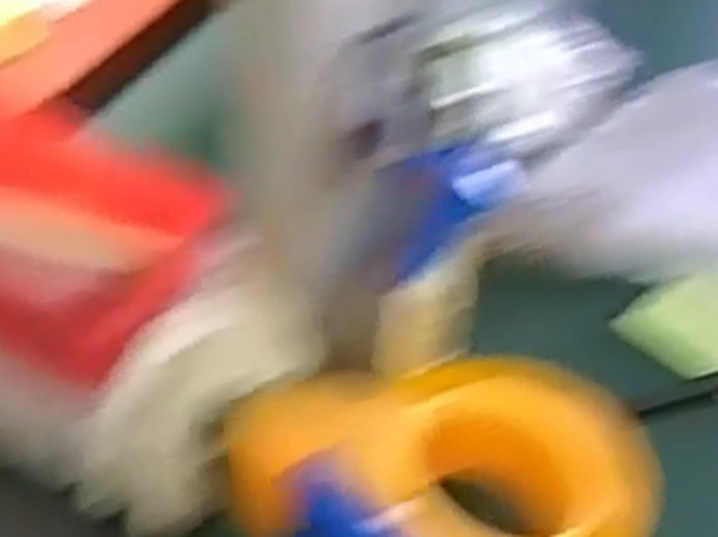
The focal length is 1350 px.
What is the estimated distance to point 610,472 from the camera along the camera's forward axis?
0.506 meters

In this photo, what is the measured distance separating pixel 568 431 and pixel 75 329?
20.5cm

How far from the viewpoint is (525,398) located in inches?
20.64

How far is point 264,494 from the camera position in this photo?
0.516 meters

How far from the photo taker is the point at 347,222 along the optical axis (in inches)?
21.27

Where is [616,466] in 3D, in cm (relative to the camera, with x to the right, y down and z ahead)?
(9.7, 7.5, 50.9)

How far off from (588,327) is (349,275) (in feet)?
0.467

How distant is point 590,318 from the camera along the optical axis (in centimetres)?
63.3

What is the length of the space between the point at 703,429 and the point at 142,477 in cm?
24.2

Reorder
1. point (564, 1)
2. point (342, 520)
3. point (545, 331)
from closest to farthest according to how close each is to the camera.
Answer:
point (342, 520) → point (545, 331) → point (564, 1)

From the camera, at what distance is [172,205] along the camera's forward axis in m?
0.623

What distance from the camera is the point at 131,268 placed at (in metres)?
0.566

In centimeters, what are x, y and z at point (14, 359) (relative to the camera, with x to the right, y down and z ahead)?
(-14.2, 3.8, 55.5)

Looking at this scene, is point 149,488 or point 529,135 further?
point 529,135

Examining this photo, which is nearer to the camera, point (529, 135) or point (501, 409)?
point (501, 409)

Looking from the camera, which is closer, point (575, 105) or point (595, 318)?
point (595, 318)

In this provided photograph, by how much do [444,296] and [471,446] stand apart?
6.3 centimetres

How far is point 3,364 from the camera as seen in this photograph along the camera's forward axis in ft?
1.825

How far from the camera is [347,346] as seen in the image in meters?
0.545

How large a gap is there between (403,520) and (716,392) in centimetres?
18.4

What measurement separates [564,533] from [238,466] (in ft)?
0.417

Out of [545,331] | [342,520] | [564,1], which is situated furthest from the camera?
[564,1]

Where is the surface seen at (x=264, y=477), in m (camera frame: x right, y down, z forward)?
(-0.036, 0.080, 0.518)
